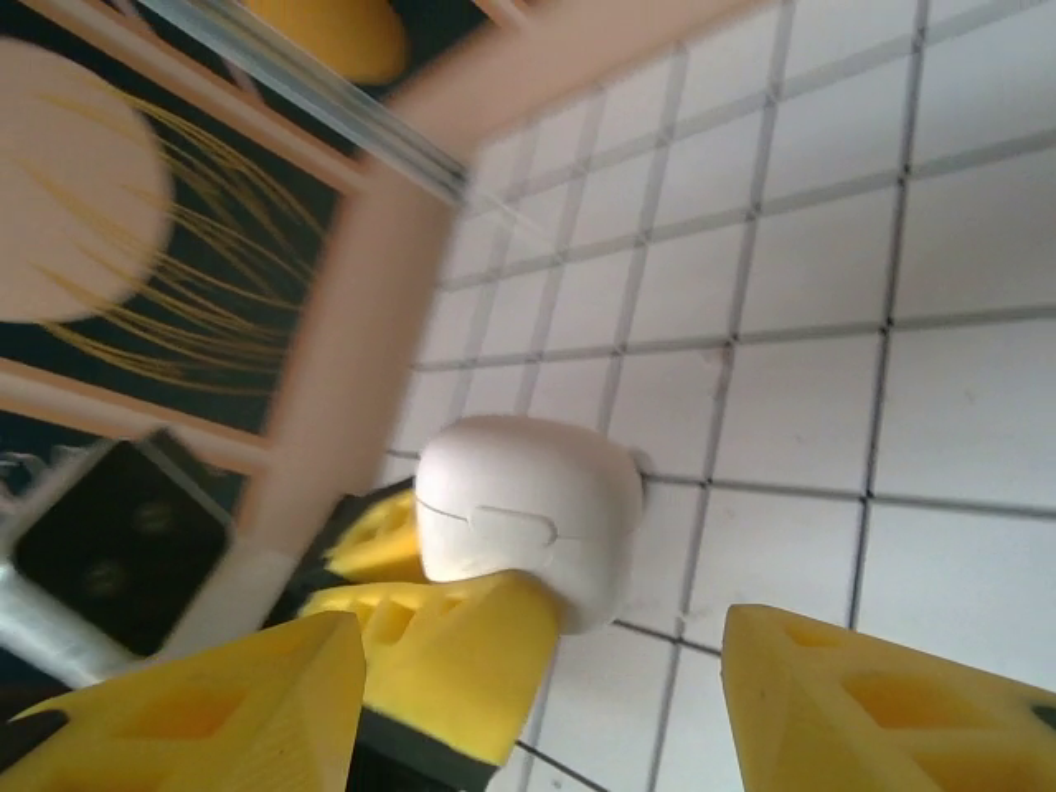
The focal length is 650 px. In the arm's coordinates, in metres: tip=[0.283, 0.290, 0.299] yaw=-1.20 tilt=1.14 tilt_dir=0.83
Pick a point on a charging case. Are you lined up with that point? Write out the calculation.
Charging case: at (537, 495)
Spot straight below the gripper: (1020, 706)
Offset right in the image ~ -0.009 m
Offset up in the image ~ 0.027 m
Image right, in the arm's axes = (cos(yaw), sin(yaw)) = (cos(-1.20), sin(-1.20)) = (0.362, -0.932)
Image up, in the arm's axes = (-sin(yaw), cos(yaw)) = (0.932, 0.362)
Move = offset right * image right + offset up * image up = -0.009 * (0.362, -0.932) + 0.027 * (0.932, 0.362) = (0.022, 0.018) m
New position = tip + move = (0.283, 0.290) + (0.022, 0.018) = (0.305, 0.308) m
Length of the move = sqrt(0.022**2 + 0.018**2) = 0.028 m
Lined up (within 0.02 m)? 0.028 >= 0.02, so no
